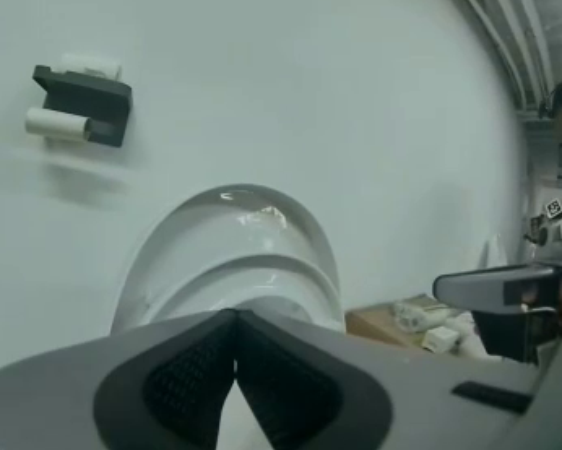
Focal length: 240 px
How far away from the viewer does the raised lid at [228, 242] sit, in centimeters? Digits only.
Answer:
33.8
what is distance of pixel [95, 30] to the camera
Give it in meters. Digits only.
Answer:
0.299
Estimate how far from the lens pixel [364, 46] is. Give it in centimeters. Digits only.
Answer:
67.9
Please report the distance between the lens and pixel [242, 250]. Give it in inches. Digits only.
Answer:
13.8
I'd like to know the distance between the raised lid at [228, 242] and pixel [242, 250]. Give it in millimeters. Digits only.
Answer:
26
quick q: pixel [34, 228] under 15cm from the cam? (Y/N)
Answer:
N
